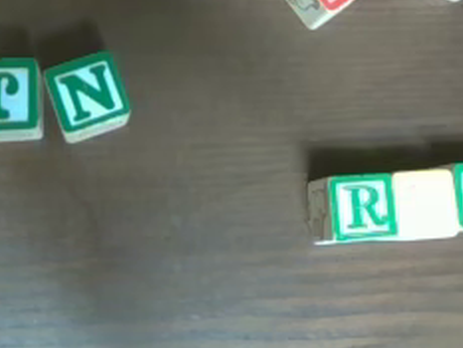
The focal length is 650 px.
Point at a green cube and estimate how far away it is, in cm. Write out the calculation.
Location: (86, 82)
Endpoints: (54, 108), (121, 85)
Size in pixels = √((121 − 54)² + (108 − 85)²) = 71 px
Physical size ≈ 2.9 cm
Depth = focal length × physical size ÷ size in pixels = 650 × 2.9 ÷ 71 = 26.5 cm
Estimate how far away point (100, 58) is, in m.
0.272
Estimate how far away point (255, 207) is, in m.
0.303
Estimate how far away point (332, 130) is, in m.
0.319
